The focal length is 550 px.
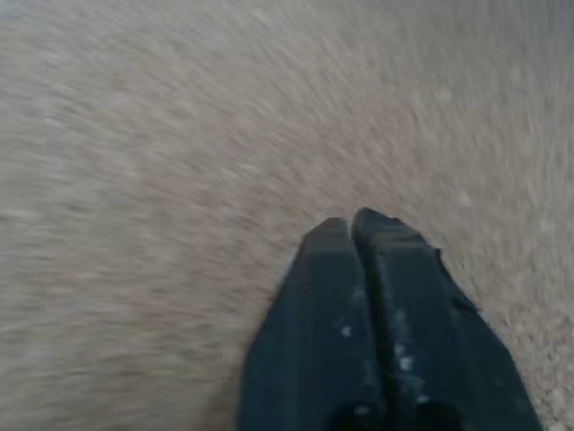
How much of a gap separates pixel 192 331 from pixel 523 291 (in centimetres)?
6.8

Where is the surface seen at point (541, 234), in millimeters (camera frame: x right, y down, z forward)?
(58, 4, 122)

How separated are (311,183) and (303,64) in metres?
0.047

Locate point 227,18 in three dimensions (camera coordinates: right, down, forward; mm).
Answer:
(-19, -62, 170)

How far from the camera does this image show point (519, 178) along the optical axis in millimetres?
133

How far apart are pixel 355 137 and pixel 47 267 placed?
7.7cm

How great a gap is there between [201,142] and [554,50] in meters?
0.120

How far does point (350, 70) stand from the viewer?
156 mm

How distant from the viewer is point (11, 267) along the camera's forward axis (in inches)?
4.20

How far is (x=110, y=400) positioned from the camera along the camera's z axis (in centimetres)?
9.2

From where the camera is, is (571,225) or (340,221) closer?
(340,221)

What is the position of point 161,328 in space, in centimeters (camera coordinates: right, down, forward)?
(-2.3, 2.1, 10.1)

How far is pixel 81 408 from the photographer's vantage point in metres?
0.090

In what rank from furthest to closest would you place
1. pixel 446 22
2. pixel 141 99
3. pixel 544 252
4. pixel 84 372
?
pixel 446 22 > pixel 141 99 > pixel 544 252 > pixel 84 372

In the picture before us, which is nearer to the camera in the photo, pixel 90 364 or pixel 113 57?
pixel 90 364

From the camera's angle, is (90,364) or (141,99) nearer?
(90,364)

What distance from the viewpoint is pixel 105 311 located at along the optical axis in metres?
0.102

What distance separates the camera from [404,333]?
6.3 centimetres

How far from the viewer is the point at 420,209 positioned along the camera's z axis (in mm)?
124

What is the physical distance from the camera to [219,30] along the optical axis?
6.49 inches

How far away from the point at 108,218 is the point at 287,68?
70 mm

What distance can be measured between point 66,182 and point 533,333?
103 millimetres

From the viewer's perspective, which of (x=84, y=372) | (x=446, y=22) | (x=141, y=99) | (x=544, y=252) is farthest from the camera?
(x=446, y=22)
